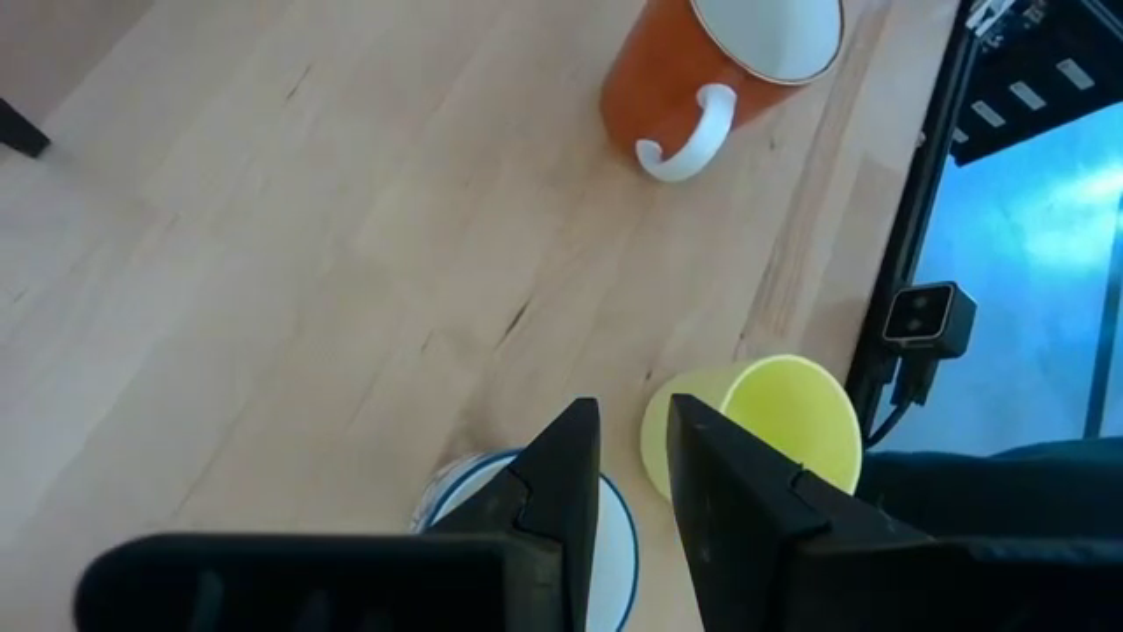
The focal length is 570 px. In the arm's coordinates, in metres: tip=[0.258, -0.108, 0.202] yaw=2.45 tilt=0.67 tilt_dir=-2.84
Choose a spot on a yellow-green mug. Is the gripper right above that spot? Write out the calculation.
Yellow-green mug: pixel (771, 413)
Spot straight below the gripper: (428, 433)
Error right in the image ≈ 0.172 m
Error up in the image ≈ 0.010 m
Image right, in the arm's axes = (cos(yaw), sin(yaw)) = (cos(2.45), sin(2.45)) = (-0.770, 0.638)
Image up, in the arm's axes = (-sin(yaw), cos(yaw)) = (-0.638, -0.770)
Move = error right × image right + error up × image up = 0.172 × (-0.770, 0.638) + 0.010 × (-0.638, -0.770) = (-0.139, 0.102) m
Target = tip + move = (0.258, -0.108) + (-0.139, 0.102) = (0.119, -0.006) m
Length of the move = √((-0.139)² + 0.102²) = 0.172 m
Lined up (within 0.02 m)? 0.172 ≥ 0.02, so no
